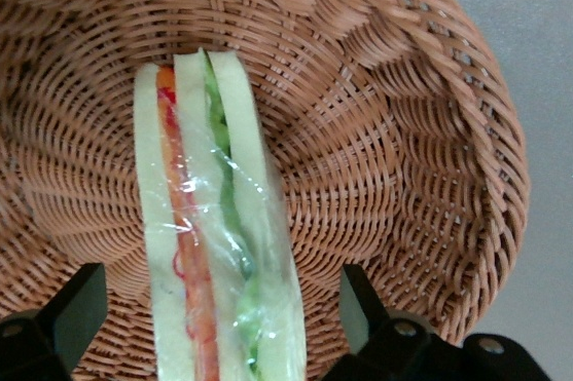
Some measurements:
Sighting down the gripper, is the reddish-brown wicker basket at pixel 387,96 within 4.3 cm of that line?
no
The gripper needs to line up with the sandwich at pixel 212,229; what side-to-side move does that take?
left 0.4 cm
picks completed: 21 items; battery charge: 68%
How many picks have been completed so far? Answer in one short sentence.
So far, 21 items have been picked.
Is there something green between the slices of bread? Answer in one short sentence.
Yes, there is a green filling between the slices.
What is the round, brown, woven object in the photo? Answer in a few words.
A wicker basket
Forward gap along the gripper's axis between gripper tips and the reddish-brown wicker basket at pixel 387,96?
around 3.5 cm
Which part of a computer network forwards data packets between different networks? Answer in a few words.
A router
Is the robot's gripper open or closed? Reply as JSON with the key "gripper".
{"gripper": "open"}
